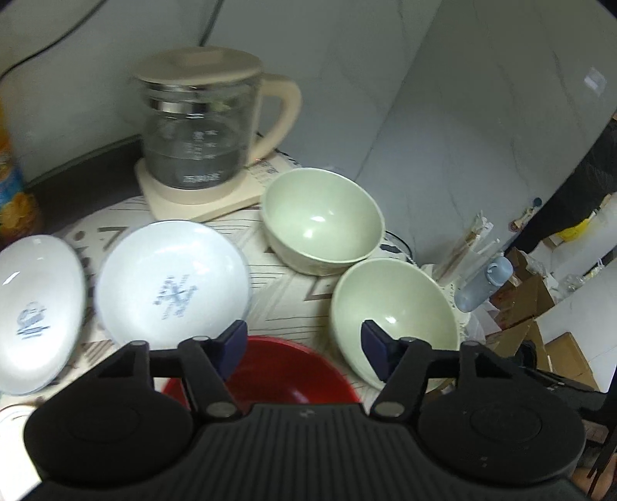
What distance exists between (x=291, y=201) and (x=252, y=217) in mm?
59

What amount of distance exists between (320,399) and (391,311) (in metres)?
0.15

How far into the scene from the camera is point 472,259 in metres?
0.65

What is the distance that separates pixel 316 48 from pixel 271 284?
0.48 m

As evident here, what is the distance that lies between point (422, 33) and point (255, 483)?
954 millimetres

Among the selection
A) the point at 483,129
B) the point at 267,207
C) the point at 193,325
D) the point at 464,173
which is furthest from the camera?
the point at 464,173

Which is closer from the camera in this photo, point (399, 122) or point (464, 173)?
point (464, 173)

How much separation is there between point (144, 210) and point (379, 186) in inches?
34.50

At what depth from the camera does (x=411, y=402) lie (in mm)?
62

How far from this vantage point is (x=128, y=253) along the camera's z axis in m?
0.28

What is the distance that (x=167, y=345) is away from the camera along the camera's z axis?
0.845 feet

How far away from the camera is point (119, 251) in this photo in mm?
272

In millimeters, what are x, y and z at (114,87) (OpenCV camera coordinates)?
(-269, -238, 286)

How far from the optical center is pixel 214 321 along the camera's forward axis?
28.8 cm

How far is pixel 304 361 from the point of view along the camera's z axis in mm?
223

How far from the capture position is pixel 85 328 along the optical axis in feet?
0.78

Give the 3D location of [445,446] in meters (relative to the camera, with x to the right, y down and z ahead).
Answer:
(0.028, 0.039, 0.044)

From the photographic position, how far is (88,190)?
1.064 ft

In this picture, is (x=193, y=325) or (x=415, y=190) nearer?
(x=193, y=325)

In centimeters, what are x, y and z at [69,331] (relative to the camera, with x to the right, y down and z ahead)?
(-25.1, 8.0, 22.1)

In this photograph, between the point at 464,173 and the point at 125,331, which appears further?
the point at 464,173

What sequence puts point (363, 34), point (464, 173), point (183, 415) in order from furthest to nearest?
1. point (464, 173)
2. point (363, 34)
3. point (183, 415)

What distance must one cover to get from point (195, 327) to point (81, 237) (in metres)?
0.20
